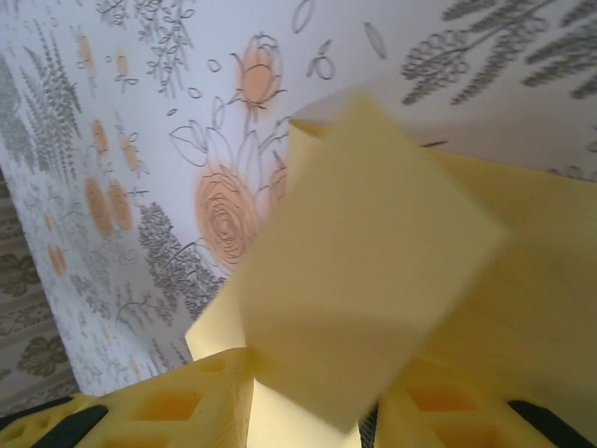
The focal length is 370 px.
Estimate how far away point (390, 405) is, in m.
0.063
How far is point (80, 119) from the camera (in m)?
0.214
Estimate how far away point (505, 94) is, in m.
0.063
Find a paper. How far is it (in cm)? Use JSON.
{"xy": [376, 245], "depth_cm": 6.8}
